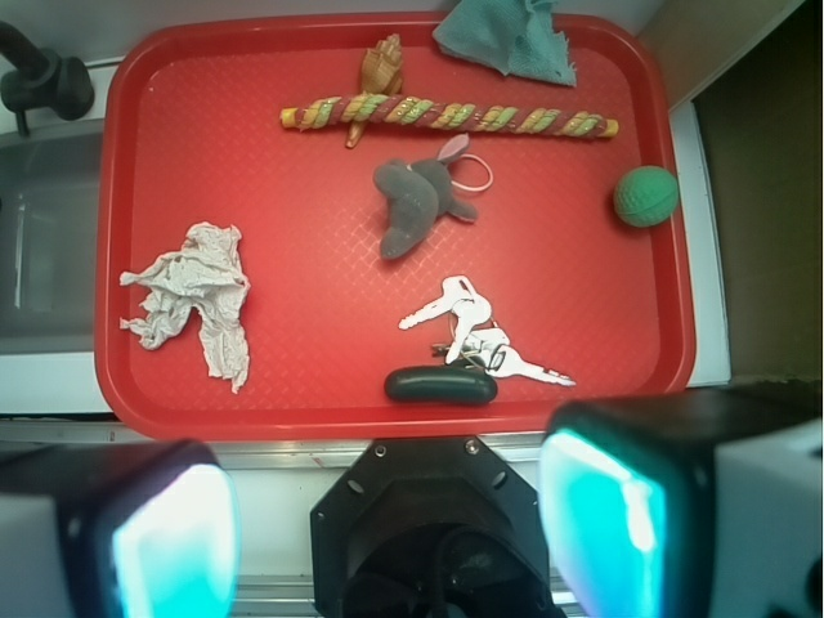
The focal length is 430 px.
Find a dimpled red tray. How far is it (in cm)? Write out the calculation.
Position in the image: (256, 386)
Edge pixels: (98, 235), (681, 216)
Span in pixels = √((681 - 98)² + (235 - 216)²) = 583 px
Actual span ≈ 41.9 cm
Depth = focal length × actual span / span in pixels = 430 × 41.9 / 583 = 30.9 cm
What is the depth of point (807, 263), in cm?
24.6
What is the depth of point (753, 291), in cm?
29.0
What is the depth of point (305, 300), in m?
0.303
